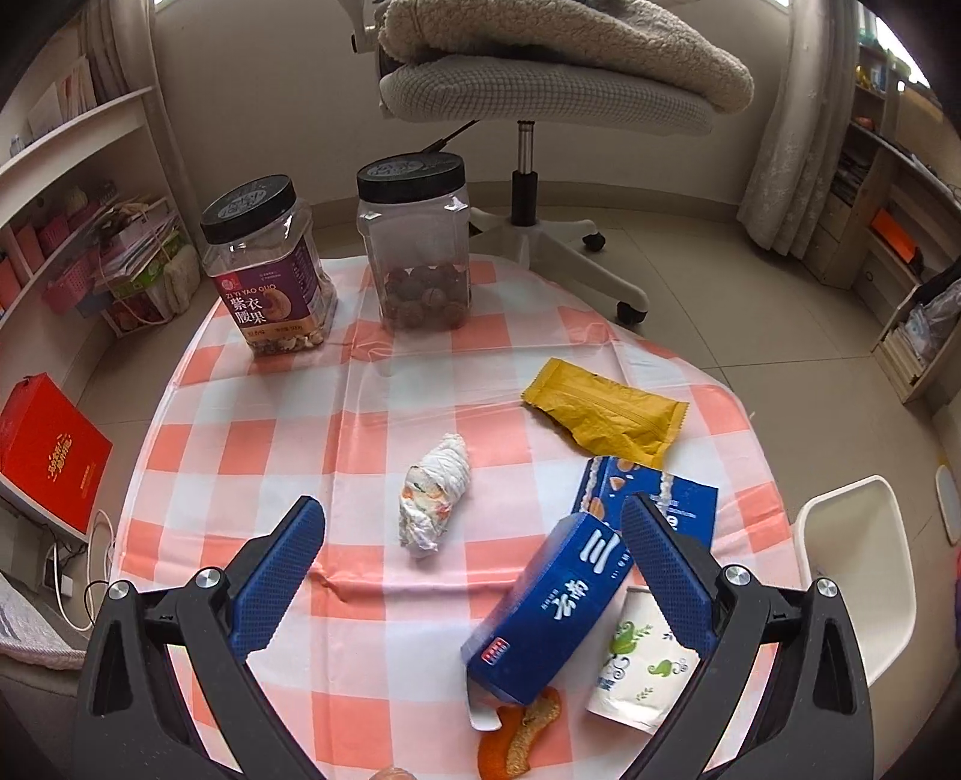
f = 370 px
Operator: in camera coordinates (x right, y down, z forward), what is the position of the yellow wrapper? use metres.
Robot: 0.104, 0.016, 0.271
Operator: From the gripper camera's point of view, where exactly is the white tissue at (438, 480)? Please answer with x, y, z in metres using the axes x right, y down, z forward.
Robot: -0.022, 0.054, 0.236
